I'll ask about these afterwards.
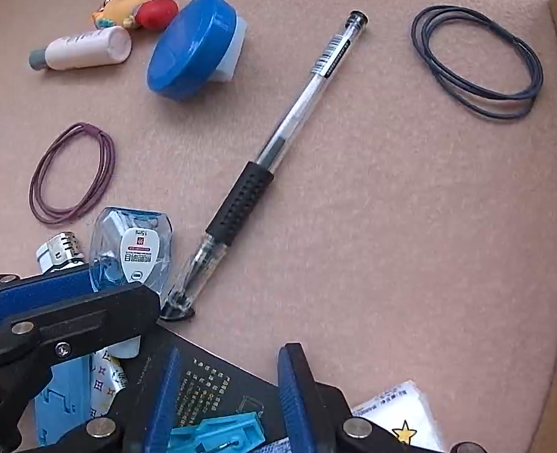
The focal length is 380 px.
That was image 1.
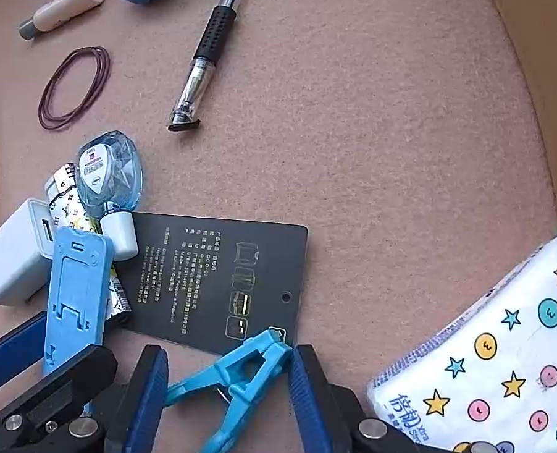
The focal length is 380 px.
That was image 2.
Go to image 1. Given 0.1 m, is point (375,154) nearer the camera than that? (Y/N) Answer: N
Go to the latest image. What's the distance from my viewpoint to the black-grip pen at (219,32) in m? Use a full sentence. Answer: The range from the camera to the black-grip pen at (219,32) is 0.151 m.
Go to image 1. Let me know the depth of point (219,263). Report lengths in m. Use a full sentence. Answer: The estimated depth of point (219,263) from the camera is 0.138 m.
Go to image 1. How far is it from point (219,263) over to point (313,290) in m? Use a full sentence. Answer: In the real scene, point (219,263) and point (313,290) are separated by 0.036 m, point to point.
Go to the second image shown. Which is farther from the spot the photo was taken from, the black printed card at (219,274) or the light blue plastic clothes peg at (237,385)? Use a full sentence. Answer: Of the black printed card at (219,274) and the light blue plastic clothes peg at (237,385), the more remote from the camera is the black printed card.
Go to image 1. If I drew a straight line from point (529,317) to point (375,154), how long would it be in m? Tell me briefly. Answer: The distance from point (529,317) to point (375,154) is 0.080 m.
